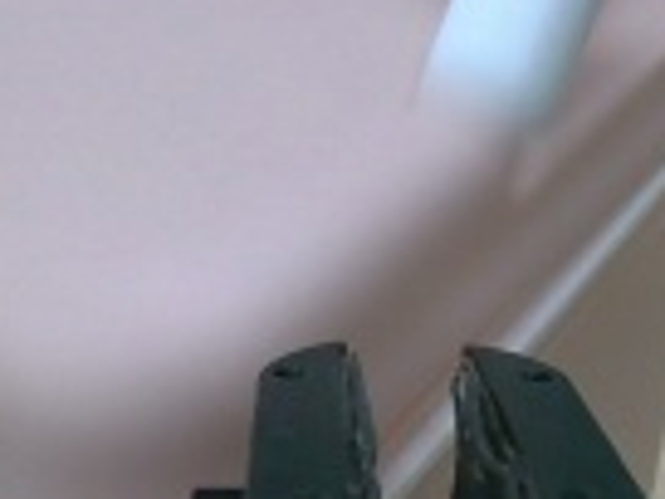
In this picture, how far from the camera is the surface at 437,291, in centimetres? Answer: 13.4 centimetres
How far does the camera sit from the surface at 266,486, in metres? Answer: 0.076 metres
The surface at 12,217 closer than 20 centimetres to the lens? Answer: yes
